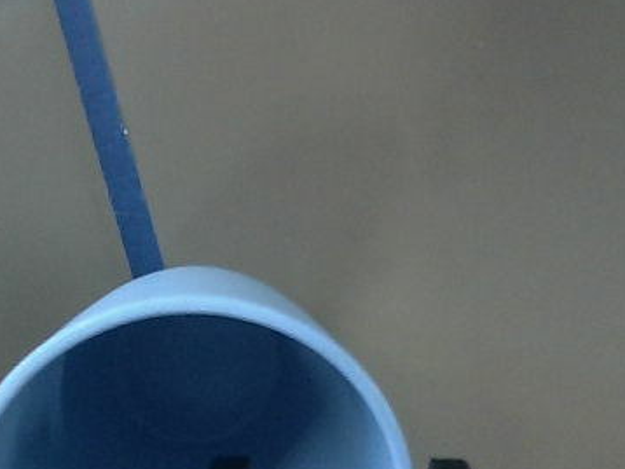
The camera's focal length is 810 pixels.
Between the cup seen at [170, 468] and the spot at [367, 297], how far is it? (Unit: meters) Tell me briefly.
Around 0.076 m.

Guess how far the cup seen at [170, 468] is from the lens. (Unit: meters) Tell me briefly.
Estimated at 0.225 m.

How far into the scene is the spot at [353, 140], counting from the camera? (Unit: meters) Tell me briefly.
Around 0.242 m.

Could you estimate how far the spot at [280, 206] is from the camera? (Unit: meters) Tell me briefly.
I'd estimate 0.241 m.

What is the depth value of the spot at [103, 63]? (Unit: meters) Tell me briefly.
0.232 m, roughly.

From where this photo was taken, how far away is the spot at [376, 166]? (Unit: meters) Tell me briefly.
Roughly 0.243 m from the viewpoint.

